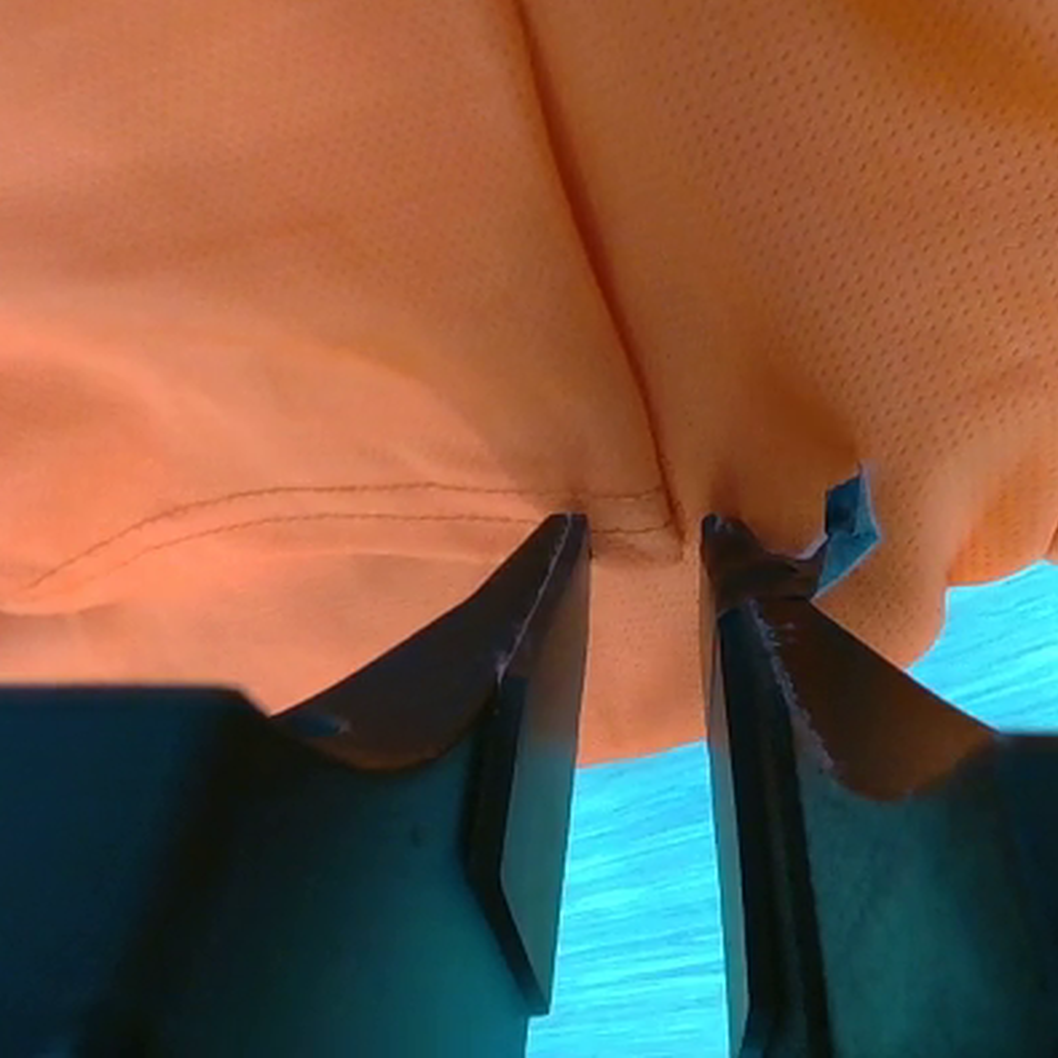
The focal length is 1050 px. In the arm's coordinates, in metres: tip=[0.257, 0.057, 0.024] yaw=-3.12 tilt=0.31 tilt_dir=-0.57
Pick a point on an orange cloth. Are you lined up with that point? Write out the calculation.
Orange cloth: pixel (338, 175)
Where the gripper would land: (653, 507)
Offset right in the picture ≈ -0.040 m
Offset up in the picture ≈ 0.049 m
Picture right, in the arm's axes = (cos(yaw), sin(yaw)) = (cos(-3.12), sin(-3.12)) = (-1.000, -0.022)
Picture up, in the arm's axes = (-sin(yaw), cos(yaw)) = (0.022, -1.000)
Move = offset right * picture right + offset up * picture up = -0.040 * (-1.000, -0.022) + 0.049 * (0.022, -1.000) = (0.041, -0.048) m
New position = tip + move = (0.257, 0.057) + (0.041, -0.048) = (0.298, 0.009) m
Distance to move = sqrt(0.041^2 + (-0.048)^2) = 0.063 m
Lined up (within 0.02 m)? 0.063 >= 0.02, so no
